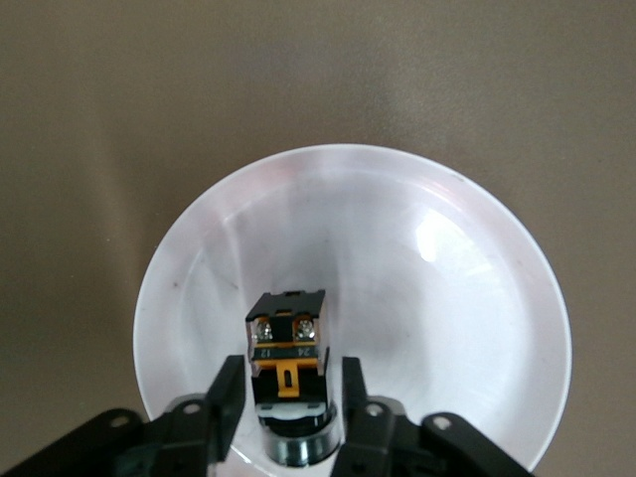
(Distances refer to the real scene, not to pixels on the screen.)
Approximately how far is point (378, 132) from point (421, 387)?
11.4 cm

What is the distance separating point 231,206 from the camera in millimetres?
161

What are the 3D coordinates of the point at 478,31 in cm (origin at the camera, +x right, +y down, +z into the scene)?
(6.2, -8.2, 14.9)

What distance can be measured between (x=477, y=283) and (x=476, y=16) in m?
0.11

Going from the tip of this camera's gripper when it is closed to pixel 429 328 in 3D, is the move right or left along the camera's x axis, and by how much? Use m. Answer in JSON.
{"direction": "right", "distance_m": 0.059}

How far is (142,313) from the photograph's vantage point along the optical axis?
172 millimetres

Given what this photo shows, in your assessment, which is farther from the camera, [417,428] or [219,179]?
[219,179]

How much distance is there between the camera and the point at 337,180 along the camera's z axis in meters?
0.16

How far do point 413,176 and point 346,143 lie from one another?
0.03 metres

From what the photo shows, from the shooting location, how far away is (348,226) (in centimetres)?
16.2

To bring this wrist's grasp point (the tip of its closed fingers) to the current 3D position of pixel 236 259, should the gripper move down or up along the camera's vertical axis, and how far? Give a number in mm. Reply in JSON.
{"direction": "up", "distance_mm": 51}

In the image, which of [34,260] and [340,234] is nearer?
[340,234]

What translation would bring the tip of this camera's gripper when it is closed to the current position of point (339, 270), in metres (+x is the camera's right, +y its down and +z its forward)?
(0.019, -0.046, 0.003)

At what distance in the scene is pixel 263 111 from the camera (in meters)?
0.16

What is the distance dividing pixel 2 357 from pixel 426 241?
220 mm

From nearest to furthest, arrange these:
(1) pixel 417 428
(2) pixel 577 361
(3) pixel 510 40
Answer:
(1) pixel 417 428 → (3) pixel 510 40 → (2) pixel 577 361

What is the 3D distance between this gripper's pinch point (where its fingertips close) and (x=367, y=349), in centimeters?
3.5

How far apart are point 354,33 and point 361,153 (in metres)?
0.05

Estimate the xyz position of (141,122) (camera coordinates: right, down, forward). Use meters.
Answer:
(-0.079, -0.052, 0.168)

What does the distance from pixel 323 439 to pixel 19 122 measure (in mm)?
191

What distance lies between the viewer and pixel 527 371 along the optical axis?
0.16 m

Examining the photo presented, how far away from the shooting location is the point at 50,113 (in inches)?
6.73

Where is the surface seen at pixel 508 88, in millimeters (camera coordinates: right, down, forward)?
(75, -60, 152)

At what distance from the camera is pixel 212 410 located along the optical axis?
0.12m

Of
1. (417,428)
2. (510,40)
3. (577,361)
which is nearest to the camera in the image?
(417,428)

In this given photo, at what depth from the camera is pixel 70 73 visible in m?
0.17

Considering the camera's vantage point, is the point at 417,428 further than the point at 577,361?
No
